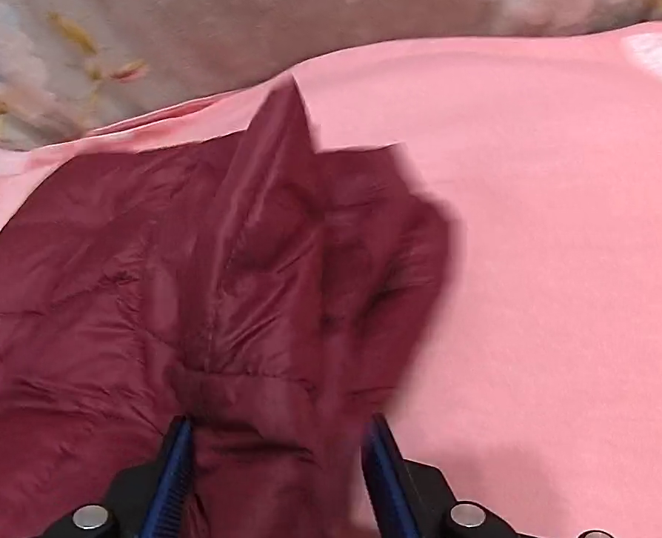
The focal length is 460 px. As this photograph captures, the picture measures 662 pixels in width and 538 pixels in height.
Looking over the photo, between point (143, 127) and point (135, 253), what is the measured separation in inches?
13.80

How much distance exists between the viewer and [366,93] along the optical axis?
0.339 metres

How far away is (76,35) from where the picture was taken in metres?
0.371

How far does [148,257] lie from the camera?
164 mm

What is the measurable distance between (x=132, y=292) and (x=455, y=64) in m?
0.307

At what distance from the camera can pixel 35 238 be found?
8.12 inches

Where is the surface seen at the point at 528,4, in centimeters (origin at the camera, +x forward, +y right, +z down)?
(35.3, 19.1, -25.1)

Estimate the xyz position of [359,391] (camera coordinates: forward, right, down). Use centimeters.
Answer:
(14.8, 1.0, 4.0)

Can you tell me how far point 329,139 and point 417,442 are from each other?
0.735 ft

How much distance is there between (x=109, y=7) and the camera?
0.350 meters

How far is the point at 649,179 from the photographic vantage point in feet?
0.686

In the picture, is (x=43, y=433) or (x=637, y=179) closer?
(x=43, y=433)

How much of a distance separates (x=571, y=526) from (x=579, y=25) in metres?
0.436

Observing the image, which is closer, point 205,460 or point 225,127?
point 205,460

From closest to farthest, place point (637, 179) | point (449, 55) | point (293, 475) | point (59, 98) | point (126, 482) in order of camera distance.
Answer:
1. point (126, 482)
2. point (293, 475)
3. point (637, 179)
4. point (449, 55)
5. point (59, 98)

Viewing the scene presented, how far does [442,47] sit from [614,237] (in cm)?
25.8

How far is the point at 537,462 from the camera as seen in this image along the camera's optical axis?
0.134 m

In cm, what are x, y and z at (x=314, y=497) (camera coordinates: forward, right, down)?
(11.7, -0.4, 6.3)

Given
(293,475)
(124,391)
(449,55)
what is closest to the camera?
(293,475)

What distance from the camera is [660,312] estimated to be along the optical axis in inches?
6.26

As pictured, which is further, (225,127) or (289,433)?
(225,127)

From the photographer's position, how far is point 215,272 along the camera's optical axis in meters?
0.140

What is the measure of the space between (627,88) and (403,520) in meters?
0.353
